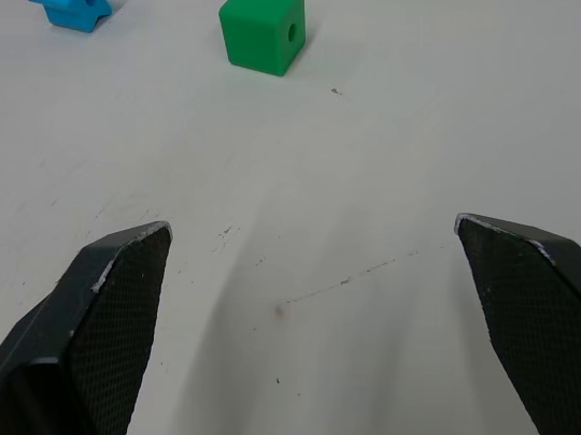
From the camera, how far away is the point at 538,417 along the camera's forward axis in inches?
3.00

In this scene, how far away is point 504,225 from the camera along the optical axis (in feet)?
0.30

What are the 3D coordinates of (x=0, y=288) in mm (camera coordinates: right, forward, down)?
(-103, 146, 25)

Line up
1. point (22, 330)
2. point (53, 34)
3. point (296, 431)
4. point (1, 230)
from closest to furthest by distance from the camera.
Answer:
point (22, 330), point (296, 431), point (1, 230), point (53, 34)

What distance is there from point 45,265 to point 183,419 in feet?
0.25

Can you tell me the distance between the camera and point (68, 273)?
6.7 cm

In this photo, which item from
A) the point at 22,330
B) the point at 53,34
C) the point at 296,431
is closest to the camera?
the point at 22,330

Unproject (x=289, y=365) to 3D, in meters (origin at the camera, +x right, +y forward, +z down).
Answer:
(0.000, 0.125, 0.043)

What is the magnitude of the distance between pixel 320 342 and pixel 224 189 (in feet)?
0.22

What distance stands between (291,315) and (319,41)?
0.14 m

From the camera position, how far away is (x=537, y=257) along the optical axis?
7.3 centimetres

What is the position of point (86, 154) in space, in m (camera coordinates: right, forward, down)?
(-0.088, 0.176, -0.027)

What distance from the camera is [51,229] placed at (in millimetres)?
157

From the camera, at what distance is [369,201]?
15.4 centimetres

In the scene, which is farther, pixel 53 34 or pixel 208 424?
pixel 53 34

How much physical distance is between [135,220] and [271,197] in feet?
0.17

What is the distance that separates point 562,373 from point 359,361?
62mm

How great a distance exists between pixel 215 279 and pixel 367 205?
6.0 cm

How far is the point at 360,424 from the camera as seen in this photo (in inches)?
4.52

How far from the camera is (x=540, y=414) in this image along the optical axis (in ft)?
0.25

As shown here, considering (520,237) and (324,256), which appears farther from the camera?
(324,256)

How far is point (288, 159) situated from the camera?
0.551 ft

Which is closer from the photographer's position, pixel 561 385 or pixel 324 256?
pixel 561 385
